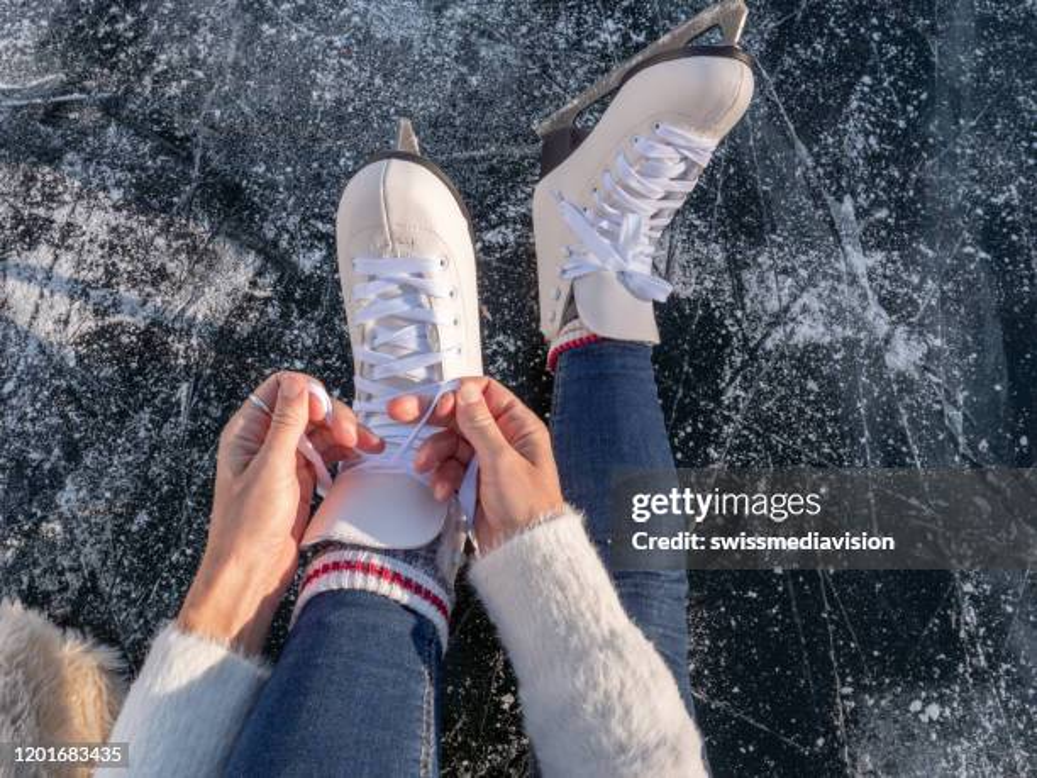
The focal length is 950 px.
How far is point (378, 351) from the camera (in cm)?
68.6
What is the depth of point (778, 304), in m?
0.78
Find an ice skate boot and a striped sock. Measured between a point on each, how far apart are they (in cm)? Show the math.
Ice skate boot: at (399, 338), depth ~ 67.9 cm
Striped sock: at (380, 582), depth ~ 56.8 cm
Offset in the image plane ~ 15.1 cm
Depth offset = 67.9 - 56.8 = 11.1 cm
Straight-line distance = sqrt(offset in the image plane**2 + depth offset**2) = sqrt(15.1**2 + 11.1**2) = 18.7 cm
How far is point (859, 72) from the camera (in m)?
0.82
